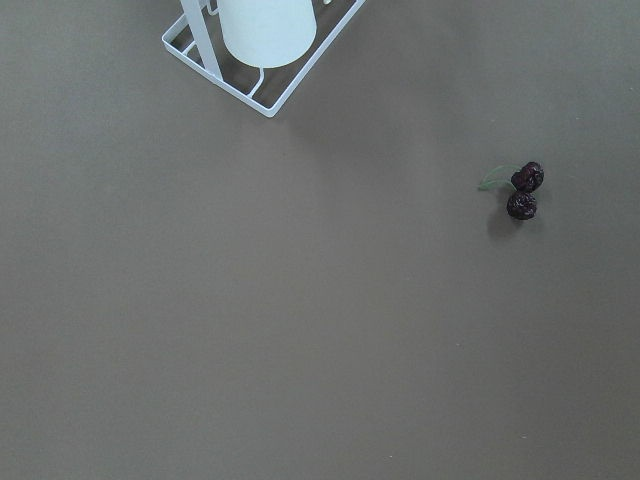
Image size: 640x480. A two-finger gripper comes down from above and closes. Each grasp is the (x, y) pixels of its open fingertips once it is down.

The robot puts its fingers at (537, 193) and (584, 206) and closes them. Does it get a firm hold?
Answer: No

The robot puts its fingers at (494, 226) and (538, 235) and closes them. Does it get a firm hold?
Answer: No

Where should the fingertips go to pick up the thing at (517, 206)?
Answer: [[497, 187], [545, 200]]

